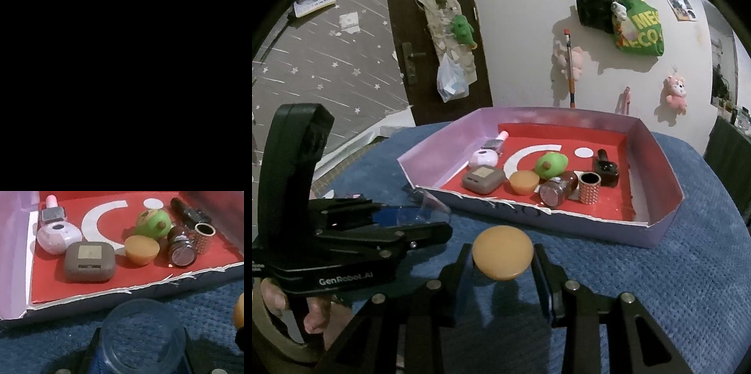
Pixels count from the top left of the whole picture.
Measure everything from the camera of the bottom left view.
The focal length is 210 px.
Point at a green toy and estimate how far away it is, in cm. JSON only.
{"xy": [153, 224], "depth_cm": 22.2}
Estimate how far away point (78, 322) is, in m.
0.166
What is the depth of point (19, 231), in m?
0.238
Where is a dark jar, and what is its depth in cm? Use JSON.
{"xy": [182, 249], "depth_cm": 20.9}
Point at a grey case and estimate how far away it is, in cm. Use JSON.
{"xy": [89, 263], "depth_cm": 18.1}
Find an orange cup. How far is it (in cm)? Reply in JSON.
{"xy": [141, 249], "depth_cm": 21.2}
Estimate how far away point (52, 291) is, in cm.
17.9
